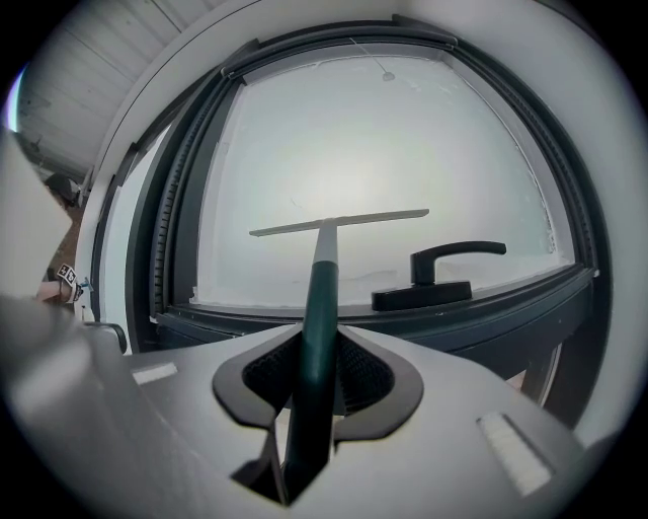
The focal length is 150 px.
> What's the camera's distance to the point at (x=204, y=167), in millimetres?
about 265 millimetres
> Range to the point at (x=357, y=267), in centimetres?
about 19.8 centimetres
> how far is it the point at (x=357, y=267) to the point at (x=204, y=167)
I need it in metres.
about 0.386 metres
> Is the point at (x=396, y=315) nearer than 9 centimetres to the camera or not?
nope
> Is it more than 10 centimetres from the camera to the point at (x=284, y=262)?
yep
